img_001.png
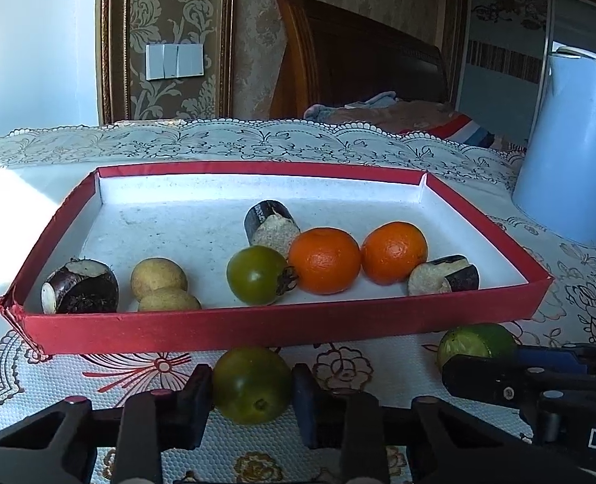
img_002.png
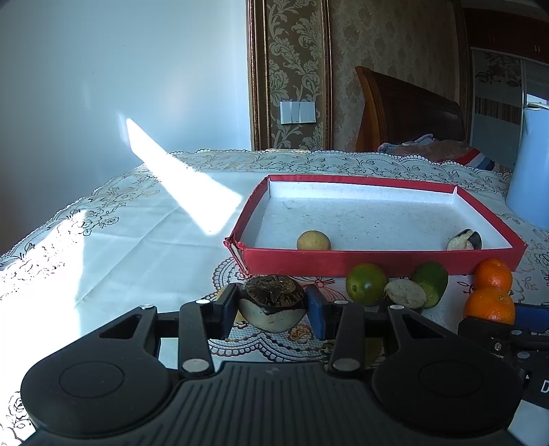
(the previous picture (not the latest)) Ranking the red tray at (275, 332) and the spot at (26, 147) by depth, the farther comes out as the spot at (26, 147).
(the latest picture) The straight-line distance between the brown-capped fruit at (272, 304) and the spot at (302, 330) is 0.06 meters.
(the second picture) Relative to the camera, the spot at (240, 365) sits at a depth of 0.06 meters.
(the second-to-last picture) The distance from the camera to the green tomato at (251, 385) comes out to 0.13 meters.
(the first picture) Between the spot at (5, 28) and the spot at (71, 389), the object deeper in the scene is the spot at (5, 28).
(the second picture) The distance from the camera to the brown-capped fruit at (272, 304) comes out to 0.13 meters.
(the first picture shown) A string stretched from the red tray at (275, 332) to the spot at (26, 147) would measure 0.52 meters.
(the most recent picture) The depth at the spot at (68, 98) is 0.54 meters.
